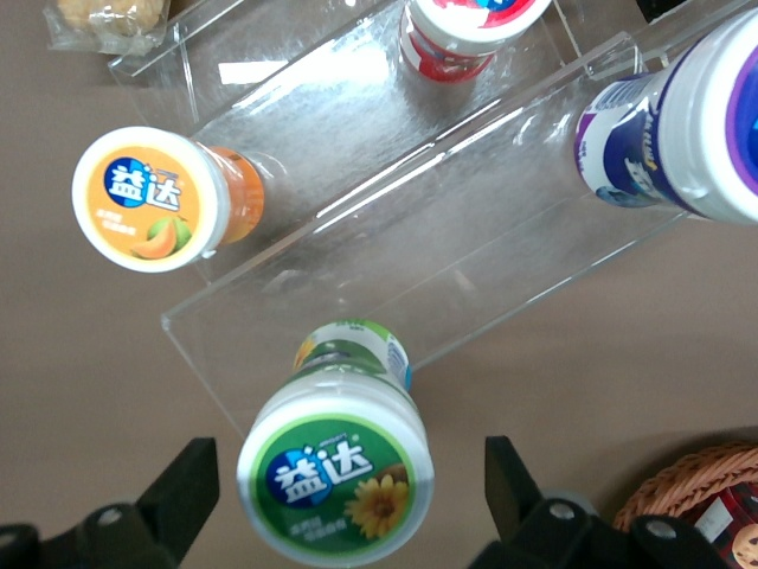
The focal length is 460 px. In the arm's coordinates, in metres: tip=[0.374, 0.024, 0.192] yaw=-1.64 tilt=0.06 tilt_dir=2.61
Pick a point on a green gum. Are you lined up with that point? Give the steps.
Green gum: pixel (338, 468)
Where the gripper would land: (355, 442)
Offset right in the picture ≈ -0.002 m
Offset up in the picture ≈ 0.010 m, ignoring height (the point only appears below the landing spot because of the viewpoint)
Picture right, in the arm's axes = (cos(yaw), sin(yaw)) = (cos(-1.64), sin(-1.64)) = (-0.069, -0.998)
Picture up, in the arm's axes = (-sin(yaw), cos(yaw)) = (0.998, -0.069)
Move = offset right × picture right + offset up × picture up = -0.002 × (-0.069, -0.998) + 0.010 × (0.998, -0.069) = (0.010, 0.001) m
Goal = tip + move = (0.374, 0.024) + (0.010, 0.001) = (0.384, 0.025) m
Distance to move = √(0.010² + 0.001²) = 0.010 m
Lined up (within 0.02 m)? 0.010 < 0.02, so yes
